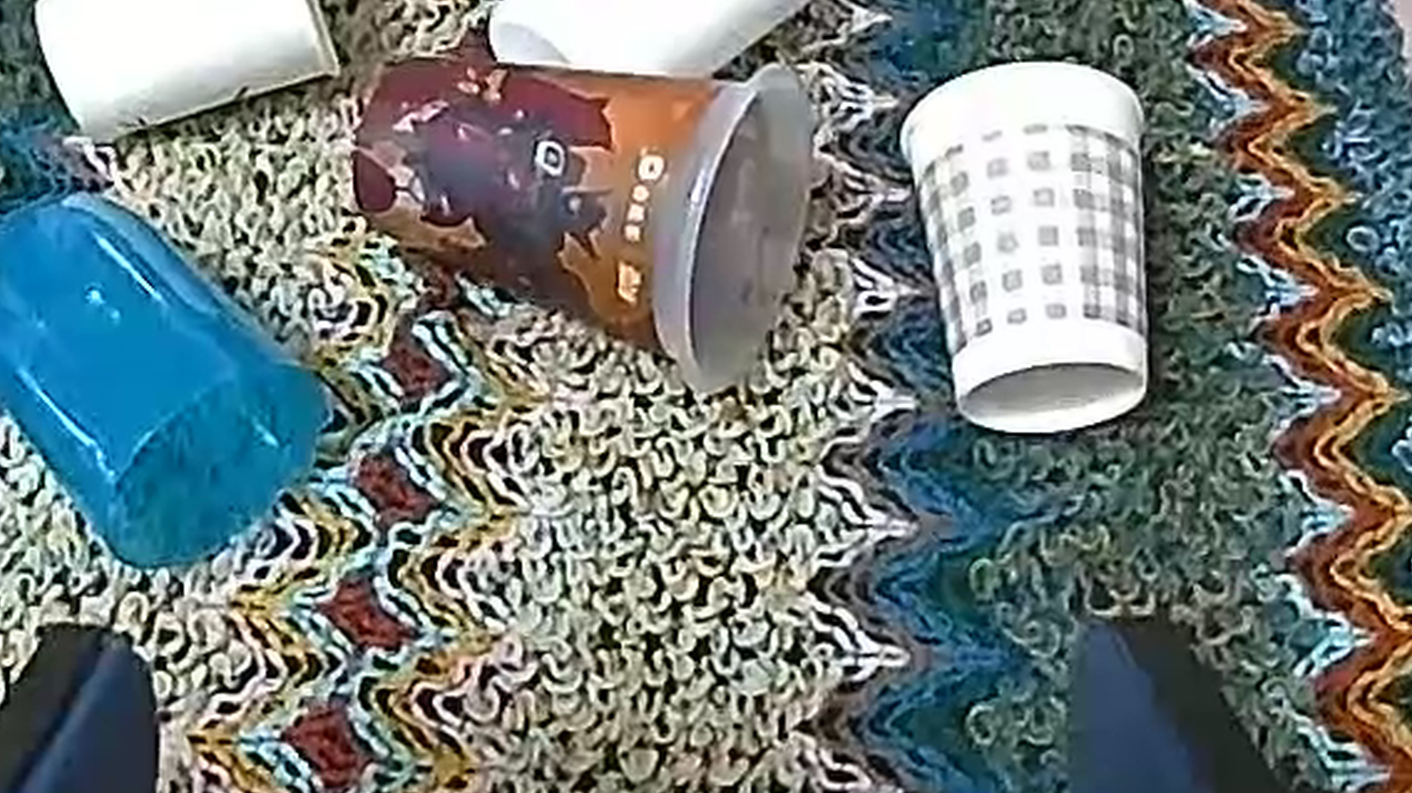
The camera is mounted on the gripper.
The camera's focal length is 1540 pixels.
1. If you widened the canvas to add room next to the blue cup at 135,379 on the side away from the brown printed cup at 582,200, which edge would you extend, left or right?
left
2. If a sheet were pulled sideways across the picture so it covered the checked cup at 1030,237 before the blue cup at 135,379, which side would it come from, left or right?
right
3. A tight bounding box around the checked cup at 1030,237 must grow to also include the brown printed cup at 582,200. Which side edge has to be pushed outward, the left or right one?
left
